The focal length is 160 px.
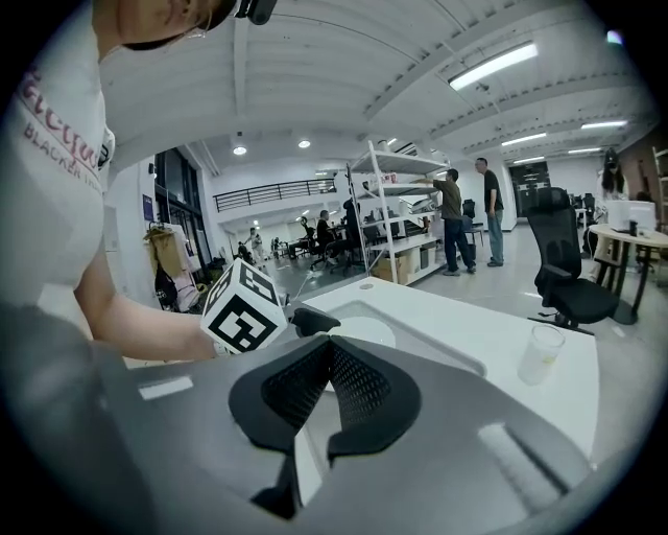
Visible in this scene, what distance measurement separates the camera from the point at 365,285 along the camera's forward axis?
22.38 inches

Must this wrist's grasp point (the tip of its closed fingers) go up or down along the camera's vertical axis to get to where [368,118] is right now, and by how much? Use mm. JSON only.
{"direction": "up", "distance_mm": 2059}

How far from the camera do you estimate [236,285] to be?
11.3 cm

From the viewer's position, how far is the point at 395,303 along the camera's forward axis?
1.314 ft

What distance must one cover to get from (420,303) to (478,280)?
75.69 inches

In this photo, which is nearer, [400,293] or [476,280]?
[400,293]

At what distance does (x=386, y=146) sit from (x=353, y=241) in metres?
1.22

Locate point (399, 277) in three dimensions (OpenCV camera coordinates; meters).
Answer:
(0.673, 0.144, 1.602)

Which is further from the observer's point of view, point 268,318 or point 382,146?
point 382,146

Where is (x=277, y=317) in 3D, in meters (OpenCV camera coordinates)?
(-0.050, 0.045, 0.125)

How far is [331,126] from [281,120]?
68.8 centimetres

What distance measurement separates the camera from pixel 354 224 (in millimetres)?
2090

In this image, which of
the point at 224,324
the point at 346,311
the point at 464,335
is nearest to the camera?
the point at 224,324

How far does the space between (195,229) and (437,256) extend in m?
5.68

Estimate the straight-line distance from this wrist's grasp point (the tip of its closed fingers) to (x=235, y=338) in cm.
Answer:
8.4

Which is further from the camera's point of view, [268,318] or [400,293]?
[400,293]

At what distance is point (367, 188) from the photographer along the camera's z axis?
1.79 metres

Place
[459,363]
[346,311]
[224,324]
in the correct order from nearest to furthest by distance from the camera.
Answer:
1. [224,324]
2. [459,363]
3. [346,311]

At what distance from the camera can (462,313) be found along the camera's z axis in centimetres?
27.5

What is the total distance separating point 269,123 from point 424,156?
2.58 metres

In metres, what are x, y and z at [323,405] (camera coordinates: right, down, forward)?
(-0.016, 0.179, 0.158)

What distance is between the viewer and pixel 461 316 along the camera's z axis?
0.27 m

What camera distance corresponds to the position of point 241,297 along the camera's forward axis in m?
0.12

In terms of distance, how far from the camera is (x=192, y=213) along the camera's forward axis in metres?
3.42

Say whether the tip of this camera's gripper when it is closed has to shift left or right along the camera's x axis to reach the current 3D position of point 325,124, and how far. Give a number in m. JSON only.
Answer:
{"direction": "left", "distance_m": 0.131}

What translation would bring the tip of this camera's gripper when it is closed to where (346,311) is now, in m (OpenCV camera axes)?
(0.033, 0.067, 0.277)

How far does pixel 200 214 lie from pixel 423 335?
6.02 m
